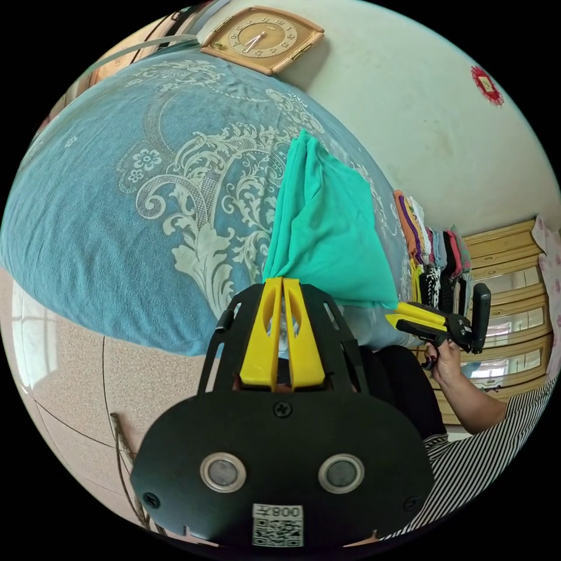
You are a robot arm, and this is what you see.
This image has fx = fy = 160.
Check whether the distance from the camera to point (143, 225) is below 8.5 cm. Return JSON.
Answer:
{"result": false}
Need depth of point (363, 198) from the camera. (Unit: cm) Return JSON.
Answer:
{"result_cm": 45.7}
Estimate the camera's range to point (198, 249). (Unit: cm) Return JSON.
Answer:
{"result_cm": 19.1}
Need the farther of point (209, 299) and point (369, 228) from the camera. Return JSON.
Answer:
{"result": "point (369, 228)"}
